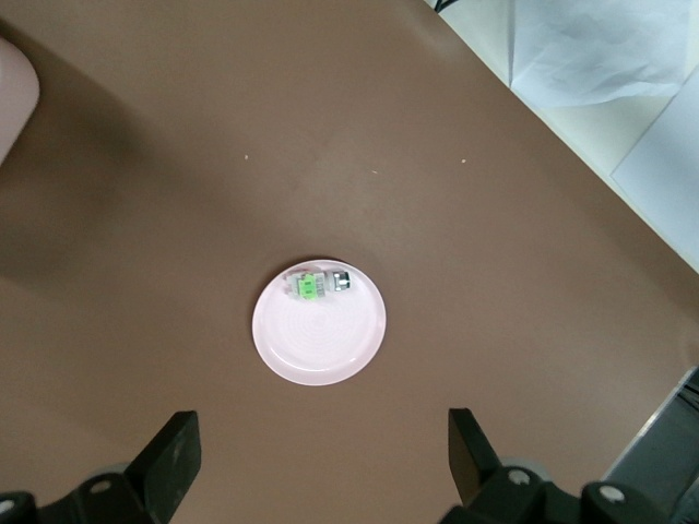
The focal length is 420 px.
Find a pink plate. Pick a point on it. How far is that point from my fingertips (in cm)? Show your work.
Where the fingertips would meet: pixel (324, 417), depth ≈ 16.4 cm
Pink plate: pixel (314, 343), depth ≈ 60.4 cm
Forward = object depth − fingertip depth = 60.4 − 16.4 = 44.0 cm
Right of the fingertips ≈ -4.3 cm
Down from the fingertips ≈ 5.4 cm
Distance = √(forward² + right² + down²) = √(44.0² + (-4.3)² + 5.4²) = 44.5 cm
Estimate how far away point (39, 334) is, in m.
0.53
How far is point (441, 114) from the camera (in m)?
0.57
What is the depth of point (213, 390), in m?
0.59
